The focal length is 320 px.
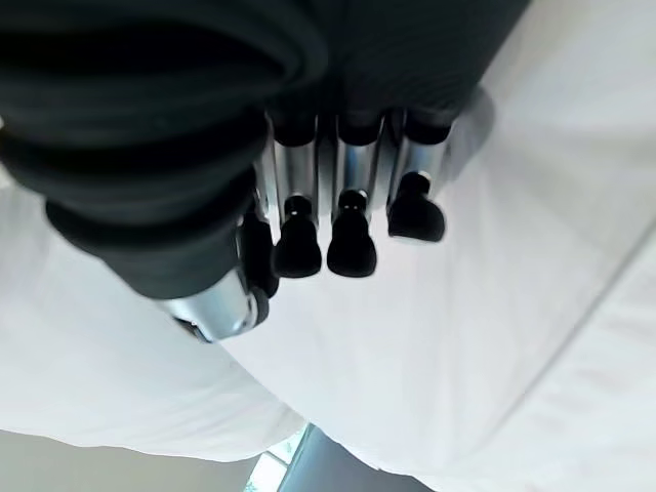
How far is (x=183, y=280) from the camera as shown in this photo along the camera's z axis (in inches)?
3.24

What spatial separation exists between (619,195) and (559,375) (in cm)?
13.3

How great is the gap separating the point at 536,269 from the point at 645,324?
2.39 inches

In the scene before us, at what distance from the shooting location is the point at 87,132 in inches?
1.98

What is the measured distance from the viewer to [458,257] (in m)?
0.166

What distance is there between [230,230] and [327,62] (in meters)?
0.043

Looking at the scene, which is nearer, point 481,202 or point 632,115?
point 632,115

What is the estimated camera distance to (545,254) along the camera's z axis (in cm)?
14.8

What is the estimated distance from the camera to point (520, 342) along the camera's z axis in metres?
0.198

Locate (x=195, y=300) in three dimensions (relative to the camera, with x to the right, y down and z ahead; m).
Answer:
(-0.033, 0.011, 0.091)

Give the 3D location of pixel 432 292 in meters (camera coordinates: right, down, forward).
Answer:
(0.071, 0.018, 0.191)

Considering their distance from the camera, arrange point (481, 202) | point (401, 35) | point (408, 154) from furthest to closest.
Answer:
point (481, 202), point (408, 154), point (401, 35)

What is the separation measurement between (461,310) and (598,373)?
0.086 metres

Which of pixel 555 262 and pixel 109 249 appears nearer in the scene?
pixel 109 249

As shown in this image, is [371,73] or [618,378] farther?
[618,378]

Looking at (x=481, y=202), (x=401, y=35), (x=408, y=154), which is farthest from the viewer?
(x=481, y=202)

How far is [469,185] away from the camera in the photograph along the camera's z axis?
0.135m

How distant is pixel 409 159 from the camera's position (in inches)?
3.70

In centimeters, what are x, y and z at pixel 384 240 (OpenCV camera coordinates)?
(3.8, -1.1, 17.1)

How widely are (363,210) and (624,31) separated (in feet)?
0.278

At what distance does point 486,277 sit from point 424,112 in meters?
0.114

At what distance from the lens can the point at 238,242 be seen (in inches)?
4.60

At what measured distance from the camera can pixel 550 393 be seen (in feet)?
0.708
